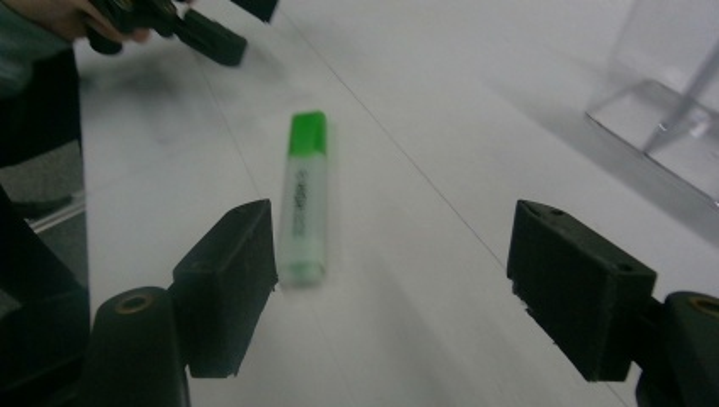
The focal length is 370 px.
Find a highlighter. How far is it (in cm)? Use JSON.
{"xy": [304, 195], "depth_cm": 20.6}
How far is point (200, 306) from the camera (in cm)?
6.8
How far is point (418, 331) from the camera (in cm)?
17.1
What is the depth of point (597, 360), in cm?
7.2
